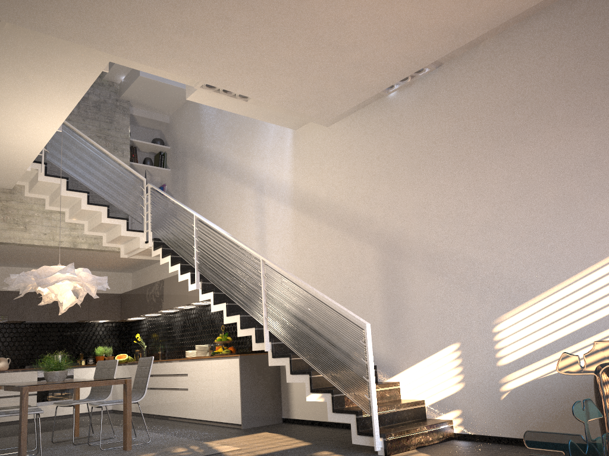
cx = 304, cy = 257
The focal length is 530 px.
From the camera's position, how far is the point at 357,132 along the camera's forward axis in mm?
6020

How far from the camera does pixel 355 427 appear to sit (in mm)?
4489

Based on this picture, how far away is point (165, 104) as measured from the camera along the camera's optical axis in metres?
9.61

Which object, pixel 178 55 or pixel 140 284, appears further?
pixel 140 284

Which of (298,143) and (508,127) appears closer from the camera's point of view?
(508,127)

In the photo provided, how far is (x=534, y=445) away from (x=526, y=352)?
3.03 metres

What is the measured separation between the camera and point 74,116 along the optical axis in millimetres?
8716

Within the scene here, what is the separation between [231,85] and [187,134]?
4.60m

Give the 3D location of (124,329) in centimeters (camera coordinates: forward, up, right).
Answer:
(1067, -147, -366)

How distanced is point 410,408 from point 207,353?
13.2ft

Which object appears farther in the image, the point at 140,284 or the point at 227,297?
the point at 140,284

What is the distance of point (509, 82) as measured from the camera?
458 centimetres

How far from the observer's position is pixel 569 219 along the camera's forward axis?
410 cm

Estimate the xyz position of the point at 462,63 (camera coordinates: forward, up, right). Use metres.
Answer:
(4.97, 1.83, 1.49)

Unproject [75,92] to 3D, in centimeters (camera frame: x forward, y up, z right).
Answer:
(525, 164, -228)

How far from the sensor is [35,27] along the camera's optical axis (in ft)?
13.2

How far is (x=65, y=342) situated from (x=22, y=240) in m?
2.77

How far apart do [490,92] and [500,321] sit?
6.70ft

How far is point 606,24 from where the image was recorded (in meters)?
3.99

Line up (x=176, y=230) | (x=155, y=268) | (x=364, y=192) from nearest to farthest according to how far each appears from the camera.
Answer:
1. (x=364, y=192)
2. (x=176, y=230)
3. (x=155, y=268)

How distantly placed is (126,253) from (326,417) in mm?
4589

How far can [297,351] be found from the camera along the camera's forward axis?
5.09 meters

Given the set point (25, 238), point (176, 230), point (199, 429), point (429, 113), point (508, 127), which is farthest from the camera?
point (25, 238)
